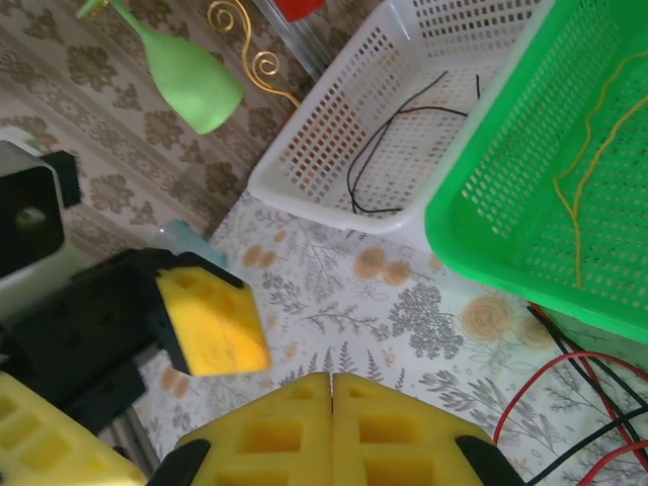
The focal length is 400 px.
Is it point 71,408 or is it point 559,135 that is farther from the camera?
point 559,135

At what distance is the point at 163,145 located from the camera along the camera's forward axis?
0.690 m

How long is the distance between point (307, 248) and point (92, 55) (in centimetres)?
45.1

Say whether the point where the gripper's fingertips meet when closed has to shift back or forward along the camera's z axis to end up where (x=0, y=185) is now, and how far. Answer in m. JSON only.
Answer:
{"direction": "forward", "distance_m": 0.033}

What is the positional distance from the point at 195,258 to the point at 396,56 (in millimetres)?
477

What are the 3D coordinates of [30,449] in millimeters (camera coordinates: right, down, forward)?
(-85, 59, 112)

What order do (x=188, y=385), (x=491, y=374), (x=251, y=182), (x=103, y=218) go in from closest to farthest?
1. (x=491, y=374)
2. (x=251, y=182)
3. (x=188, y=385)
4. (x=103, y=218)

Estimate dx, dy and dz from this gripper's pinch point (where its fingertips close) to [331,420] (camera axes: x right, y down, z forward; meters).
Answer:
(0.000, -0.004, -0.024)

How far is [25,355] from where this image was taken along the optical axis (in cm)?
15.1

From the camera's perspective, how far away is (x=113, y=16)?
1.983 ft

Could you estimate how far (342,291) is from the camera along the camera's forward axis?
441mm

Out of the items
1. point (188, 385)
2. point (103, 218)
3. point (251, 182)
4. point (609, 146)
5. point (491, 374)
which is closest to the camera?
point (491, 374)

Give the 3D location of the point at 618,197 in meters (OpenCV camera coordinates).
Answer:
(0.234, -0.036, 0.314)

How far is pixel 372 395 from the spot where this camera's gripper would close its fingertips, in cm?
1.7

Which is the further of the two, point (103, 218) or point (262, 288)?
point (103, 218)

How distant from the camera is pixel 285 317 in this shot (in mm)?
473

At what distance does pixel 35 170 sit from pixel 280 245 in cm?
42.5

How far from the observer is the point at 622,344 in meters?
0.263

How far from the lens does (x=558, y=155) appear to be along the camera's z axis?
35.3 cm

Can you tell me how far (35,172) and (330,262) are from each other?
0.362 m

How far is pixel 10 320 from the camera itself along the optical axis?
148 millimetres

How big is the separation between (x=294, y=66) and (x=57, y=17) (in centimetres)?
41.2

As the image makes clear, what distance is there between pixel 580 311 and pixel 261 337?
161 mm

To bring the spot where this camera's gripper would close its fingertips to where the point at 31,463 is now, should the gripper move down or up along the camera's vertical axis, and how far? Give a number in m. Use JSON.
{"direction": "down", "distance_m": 0.026}

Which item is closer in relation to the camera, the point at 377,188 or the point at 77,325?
the point at 77,325

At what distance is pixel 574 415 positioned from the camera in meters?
0.257

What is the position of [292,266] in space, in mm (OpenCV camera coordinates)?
(-45, 31, 517)
